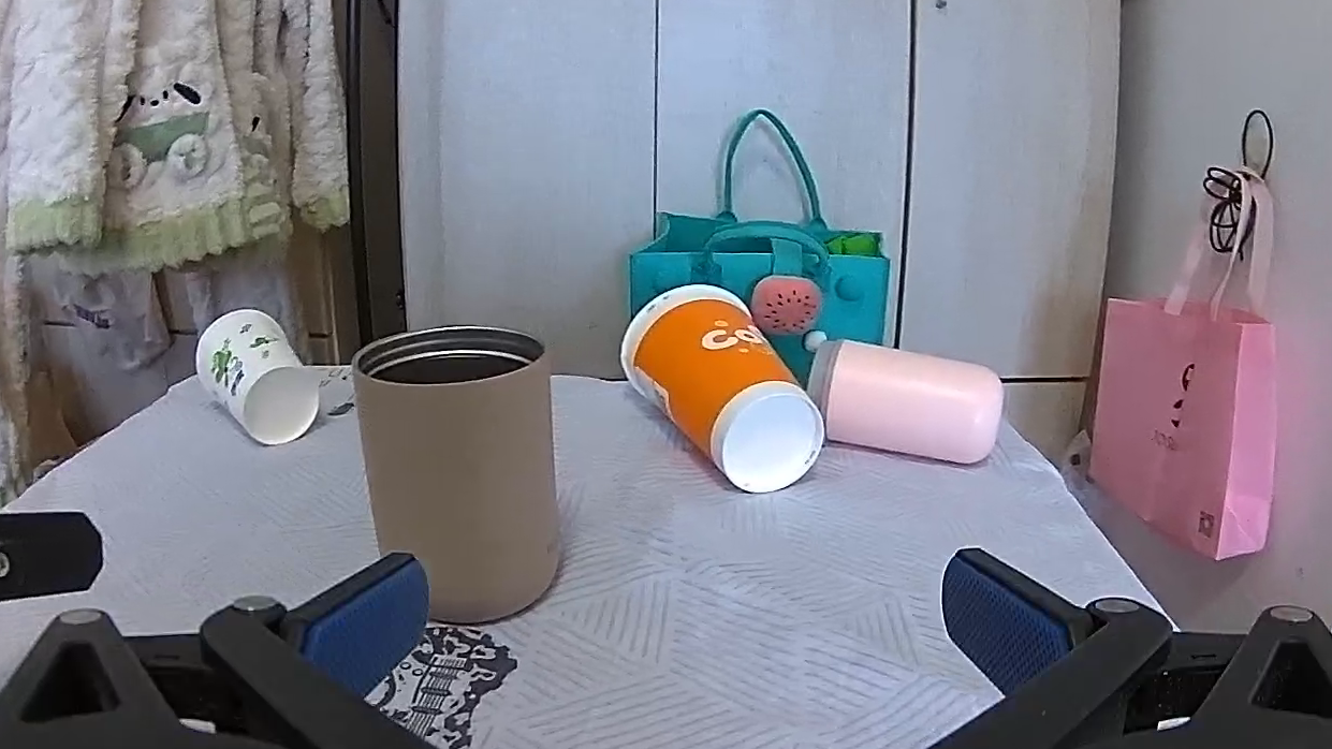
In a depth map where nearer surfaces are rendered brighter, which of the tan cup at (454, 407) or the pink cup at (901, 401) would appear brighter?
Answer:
The tan cup
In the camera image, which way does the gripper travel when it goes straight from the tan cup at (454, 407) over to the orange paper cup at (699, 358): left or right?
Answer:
Right
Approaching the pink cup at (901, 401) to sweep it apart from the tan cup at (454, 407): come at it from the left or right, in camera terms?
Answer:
Left
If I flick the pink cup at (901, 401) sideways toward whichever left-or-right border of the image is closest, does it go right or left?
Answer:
Right
